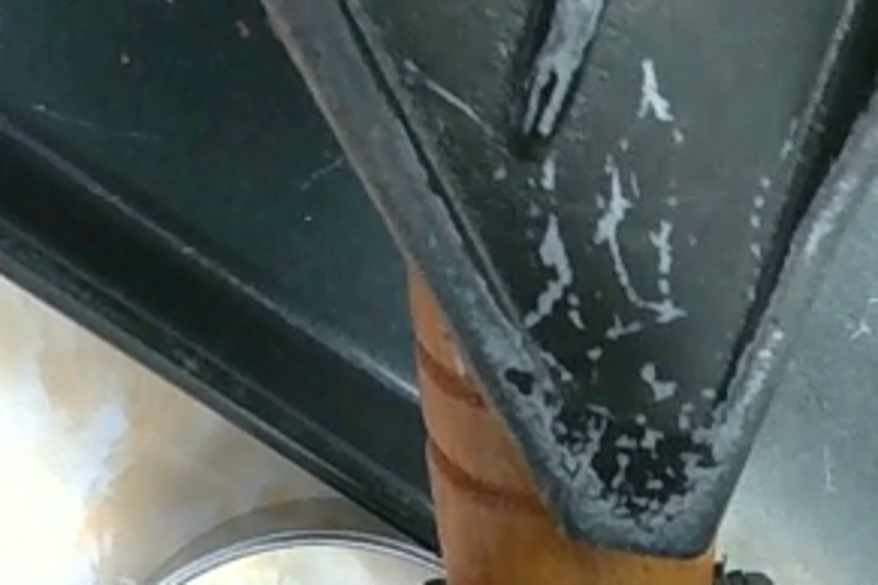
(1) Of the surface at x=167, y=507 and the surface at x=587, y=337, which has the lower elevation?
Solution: surface at x=167, y=507
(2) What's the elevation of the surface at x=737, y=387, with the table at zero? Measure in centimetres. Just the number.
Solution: 11
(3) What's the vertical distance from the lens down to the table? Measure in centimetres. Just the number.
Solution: 21
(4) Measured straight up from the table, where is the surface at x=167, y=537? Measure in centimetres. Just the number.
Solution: 0
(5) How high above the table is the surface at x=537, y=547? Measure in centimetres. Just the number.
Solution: 10
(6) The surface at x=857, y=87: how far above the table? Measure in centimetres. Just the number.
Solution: 12
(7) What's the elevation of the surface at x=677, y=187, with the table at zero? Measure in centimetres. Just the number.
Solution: 12
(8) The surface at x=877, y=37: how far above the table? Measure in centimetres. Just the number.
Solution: 13
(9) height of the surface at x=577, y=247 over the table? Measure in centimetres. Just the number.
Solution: 12
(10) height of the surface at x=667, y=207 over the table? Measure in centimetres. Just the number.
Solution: 12
